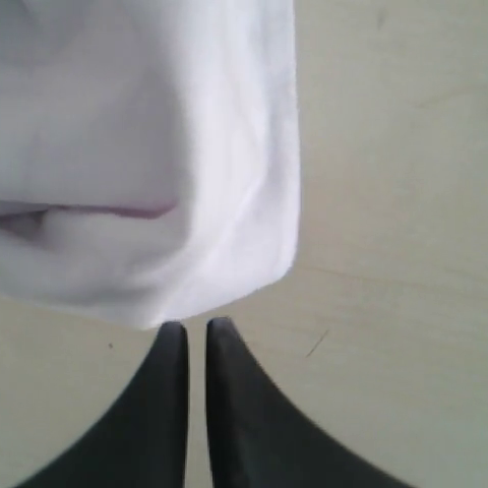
distance from fingertips to the shirt at x=125, y=203: 8cm
